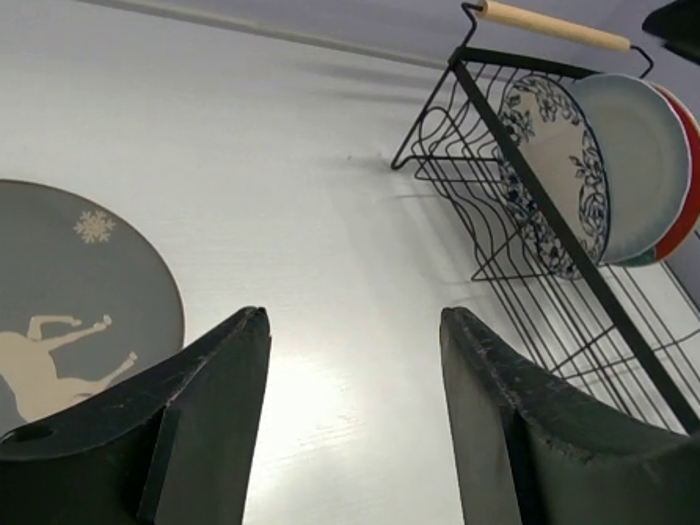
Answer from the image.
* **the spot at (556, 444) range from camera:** 6 cm
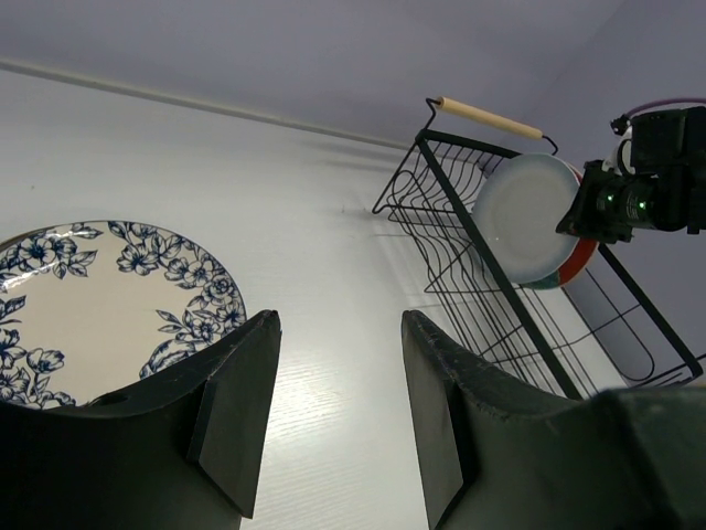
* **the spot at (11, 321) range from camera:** 35 cm
